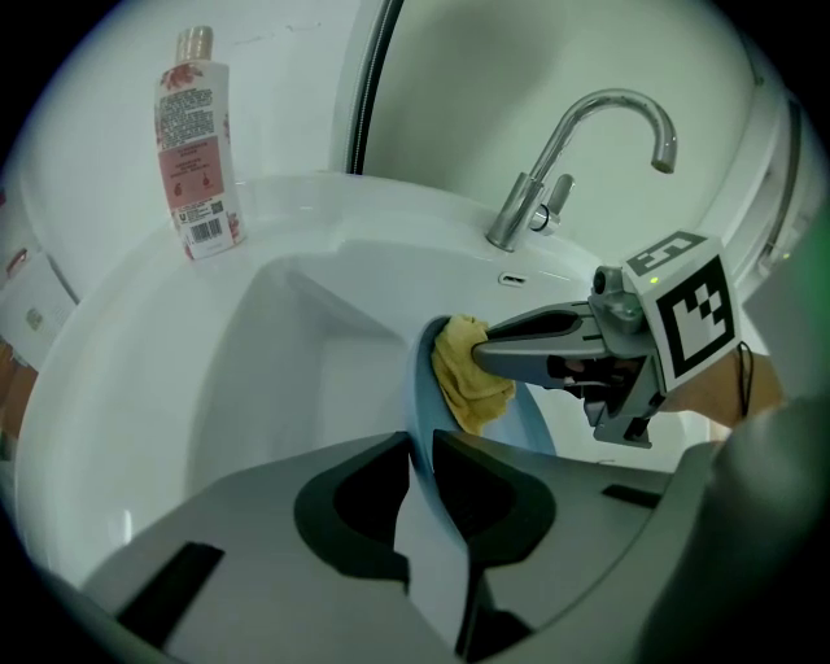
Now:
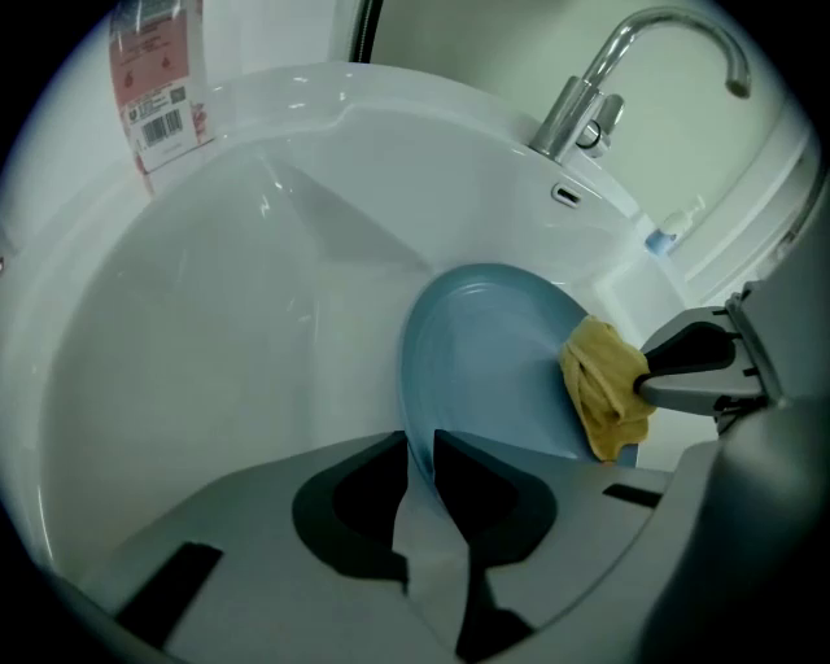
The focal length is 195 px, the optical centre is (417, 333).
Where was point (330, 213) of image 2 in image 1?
[329, 307]
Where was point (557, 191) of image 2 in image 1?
[503, 278]
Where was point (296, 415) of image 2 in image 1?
[302, 447]
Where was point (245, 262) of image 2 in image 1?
[275, 348]
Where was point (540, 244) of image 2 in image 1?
[493, 317]
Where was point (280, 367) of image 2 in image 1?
[293, 414]
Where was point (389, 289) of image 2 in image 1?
[370, 360]
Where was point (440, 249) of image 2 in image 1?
[409, 328]
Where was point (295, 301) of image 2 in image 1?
[304, 369]
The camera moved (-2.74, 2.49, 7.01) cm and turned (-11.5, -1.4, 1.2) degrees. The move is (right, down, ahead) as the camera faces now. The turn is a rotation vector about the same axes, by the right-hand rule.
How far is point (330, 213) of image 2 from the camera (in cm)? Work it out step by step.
Same point in image 1: (329, 307)
Lens distortion: too large to triangulate
Estimated depth ≈ 13.2 cm
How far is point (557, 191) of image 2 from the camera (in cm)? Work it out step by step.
Same point in image 1: (503, 278)
Lens distortion: too large to triangulate
Estimated depth ≈ 15.3 cm
